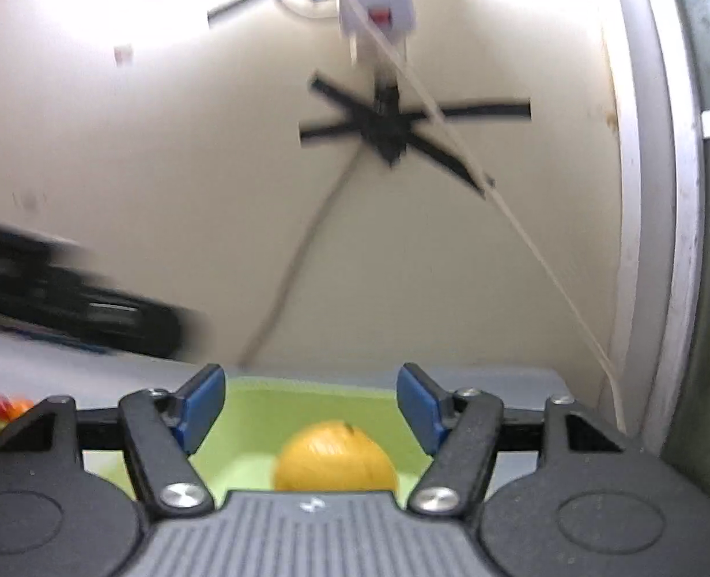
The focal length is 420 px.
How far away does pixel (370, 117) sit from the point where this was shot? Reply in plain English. 40.2 centimeters.
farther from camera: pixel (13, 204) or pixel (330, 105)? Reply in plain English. That's pixel (13, 204).
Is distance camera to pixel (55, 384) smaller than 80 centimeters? Yes.
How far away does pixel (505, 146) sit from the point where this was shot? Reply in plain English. Approximately 39.9 centimeters.
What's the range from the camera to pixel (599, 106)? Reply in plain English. The camera is 37.4 centimeters from pixel (599, 106).
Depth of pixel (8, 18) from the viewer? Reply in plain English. I'd say 42.3 centimeters.
